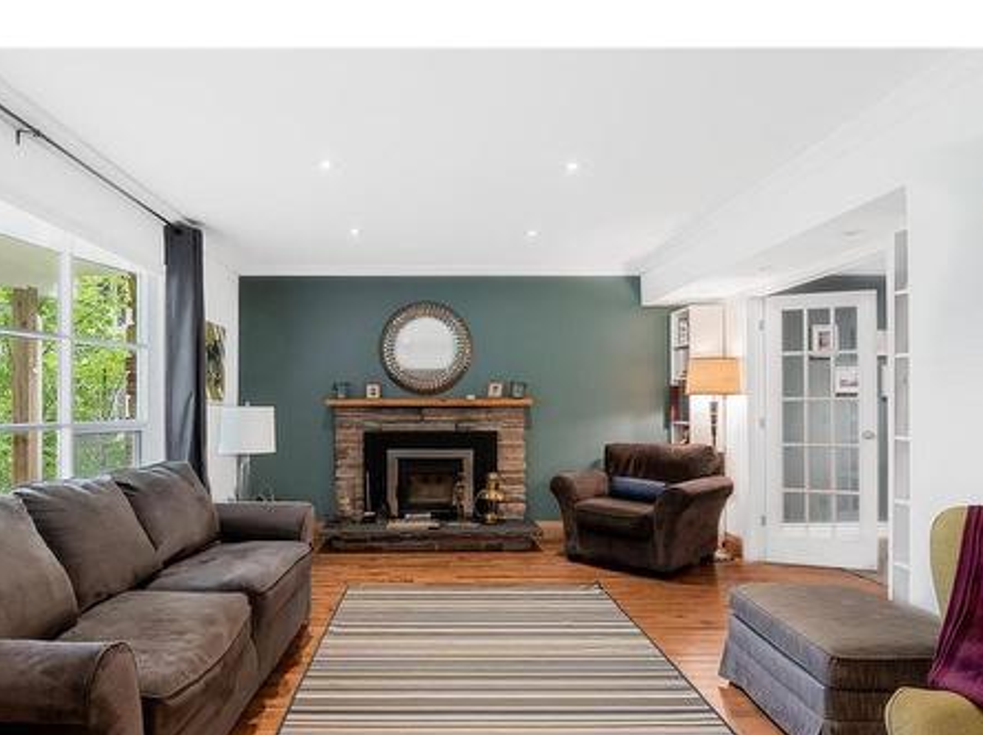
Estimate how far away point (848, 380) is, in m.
4.934
